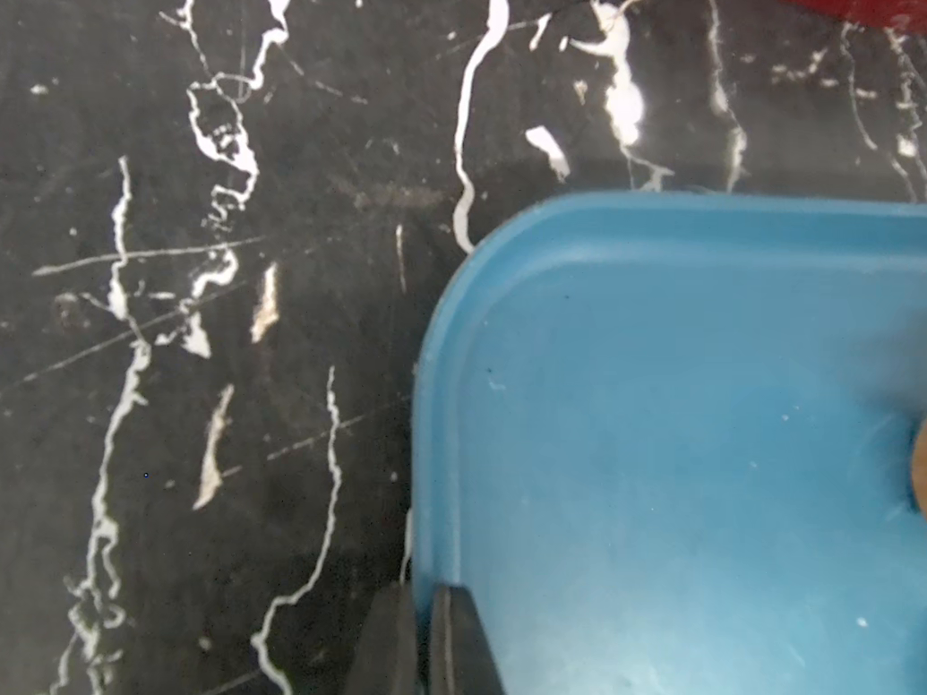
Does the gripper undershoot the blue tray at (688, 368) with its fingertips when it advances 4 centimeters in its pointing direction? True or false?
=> false
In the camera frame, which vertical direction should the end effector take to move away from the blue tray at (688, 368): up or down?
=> down
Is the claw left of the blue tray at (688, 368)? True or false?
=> true
